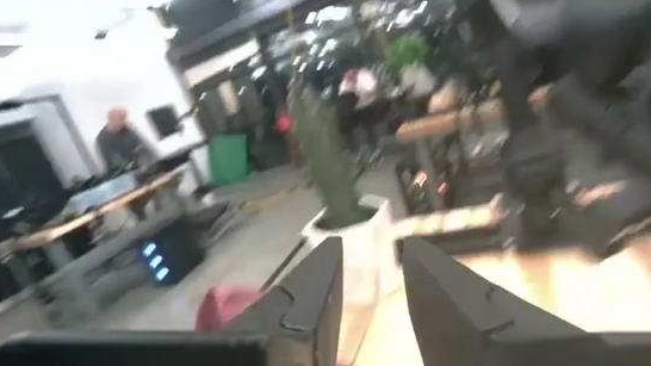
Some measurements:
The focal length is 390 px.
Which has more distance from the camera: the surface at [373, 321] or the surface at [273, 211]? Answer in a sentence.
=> The surface at [273, 211] is the farther one.
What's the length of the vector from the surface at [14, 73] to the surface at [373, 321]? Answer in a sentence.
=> I'd say 4.25 m.
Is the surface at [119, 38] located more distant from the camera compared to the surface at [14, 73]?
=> Yes.
